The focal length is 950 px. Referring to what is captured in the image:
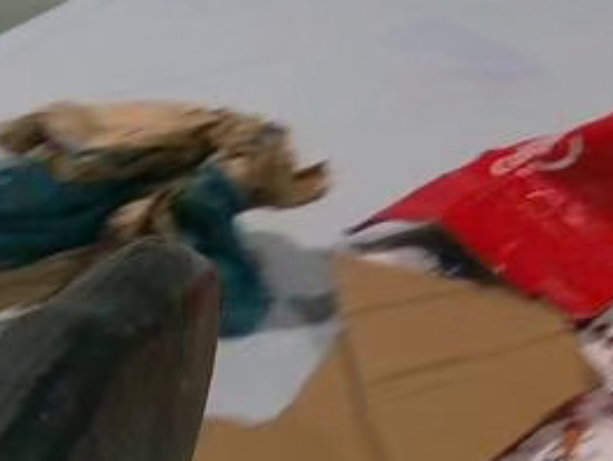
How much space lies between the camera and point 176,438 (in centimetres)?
9.2

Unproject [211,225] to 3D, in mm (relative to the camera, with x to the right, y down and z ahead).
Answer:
(-26, -1, 273)

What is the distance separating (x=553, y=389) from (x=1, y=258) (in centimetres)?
15.8

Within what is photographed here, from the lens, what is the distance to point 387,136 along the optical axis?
40.5cm

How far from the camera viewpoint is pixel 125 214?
0.901ft

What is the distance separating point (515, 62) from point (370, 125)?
0.118 m

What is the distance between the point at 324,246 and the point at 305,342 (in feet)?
0.187

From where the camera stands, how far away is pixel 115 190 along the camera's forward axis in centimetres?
28.1

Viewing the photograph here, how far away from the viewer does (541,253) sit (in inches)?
10.64

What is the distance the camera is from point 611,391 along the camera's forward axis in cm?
23.0

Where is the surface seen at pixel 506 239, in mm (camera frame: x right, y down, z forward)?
(58, 3, 272)

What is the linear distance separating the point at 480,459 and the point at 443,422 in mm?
17

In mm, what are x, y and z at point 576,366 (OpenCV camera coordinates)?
(68, 34, 234)

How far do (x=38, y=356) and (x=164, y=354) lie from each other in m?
0.014

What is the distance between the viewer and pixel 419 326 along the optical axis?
10.06 inches

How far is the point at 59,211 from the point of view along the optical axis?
28.0 cm

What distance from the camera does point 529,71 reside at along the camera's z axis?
1.557 ft

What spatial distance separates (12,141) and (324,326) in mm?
102
